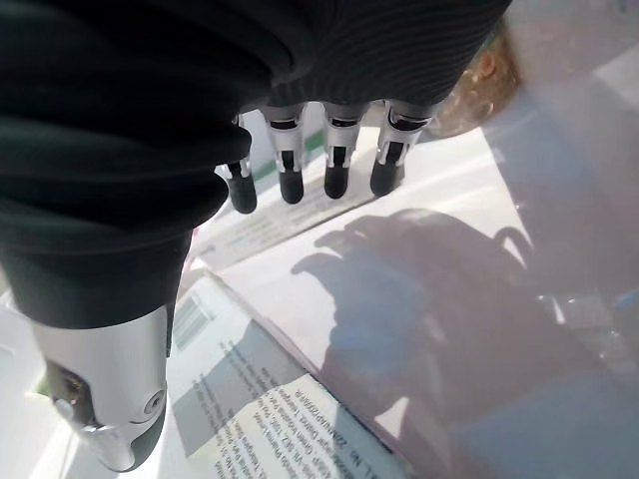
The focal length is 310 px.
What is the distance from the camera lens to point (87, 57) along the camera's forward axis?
39mm

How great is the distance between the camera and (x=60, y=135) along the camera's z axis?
0.041m

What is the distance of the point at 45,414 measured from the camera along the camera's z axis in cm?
27.0

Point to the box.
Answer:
[271,399]

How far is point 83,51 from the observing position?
0.125 ft
